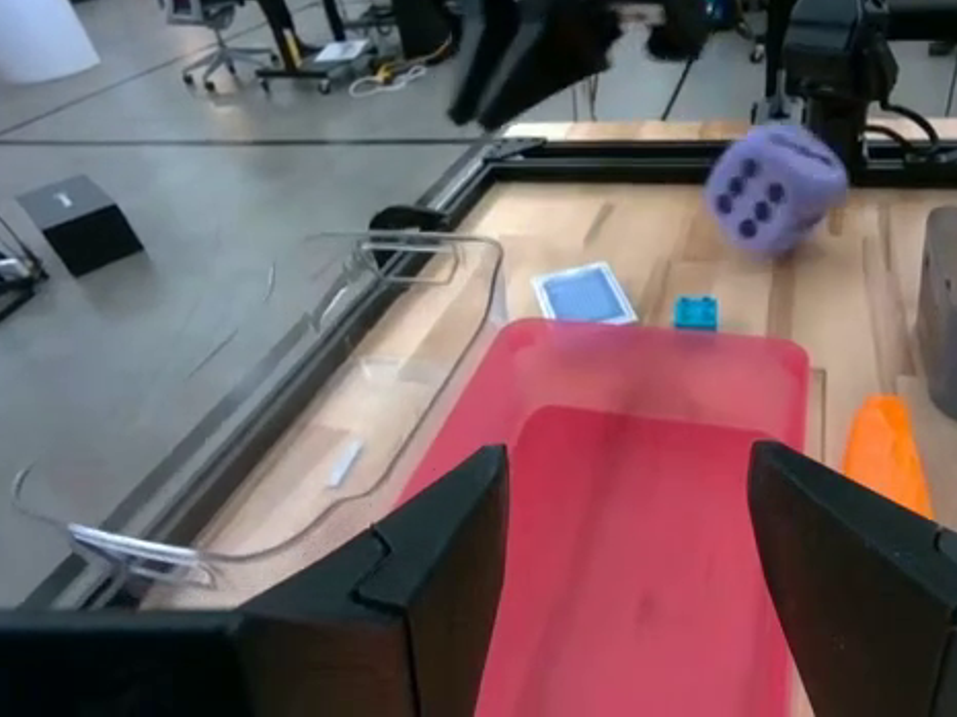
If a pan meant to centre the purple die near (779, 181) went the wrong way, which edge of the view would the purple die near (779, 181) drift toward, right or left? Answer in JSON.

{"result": "right"}

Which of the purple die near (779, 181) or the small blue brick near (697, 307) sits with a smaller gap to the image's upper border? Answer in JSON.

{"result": "the purple die"}

